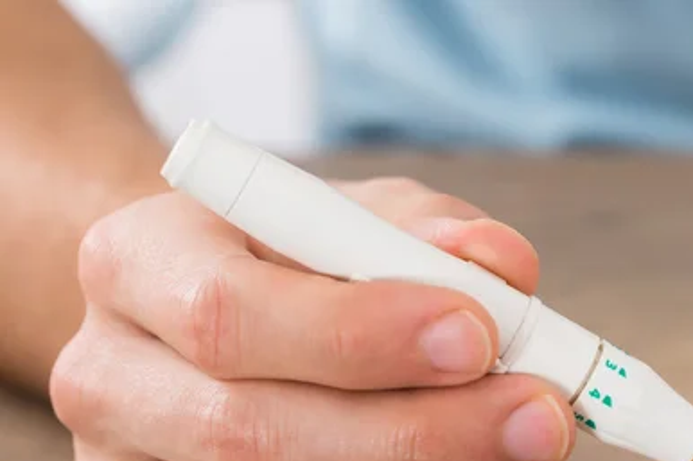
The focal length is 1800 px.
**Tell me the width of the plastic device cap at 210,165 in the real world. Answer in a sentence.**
The real width of the plastic device cap at 210,165 is roughly 13 mm.

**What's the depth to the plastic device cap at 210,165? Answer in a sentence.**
The distance between the lens and the plastic device cap at 210,165 is 300 mm.

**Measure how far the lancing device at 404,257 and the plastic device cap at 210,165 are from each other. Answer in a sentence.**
The straight-line distance between the lancing device at 404,257 and the plastic device cap at 210,165 is 37 mm.

